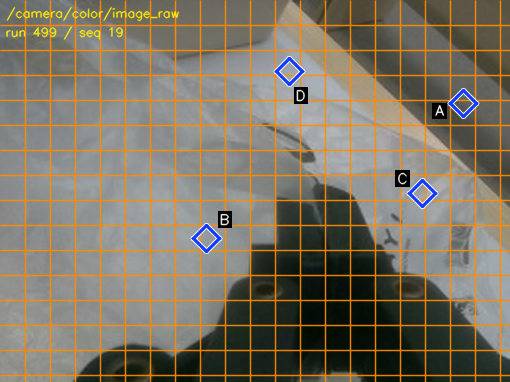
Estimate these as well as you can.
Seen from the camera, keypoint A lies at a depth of 77.5 inches.
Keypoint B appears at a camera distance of 10.8 inches.
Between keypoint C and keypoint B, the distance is 6.2 inches.
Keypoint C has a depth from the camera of 12.0 inches.
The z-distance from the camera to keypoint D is 16.6 inches.
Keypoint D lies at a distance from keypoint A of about 72.5 inches.
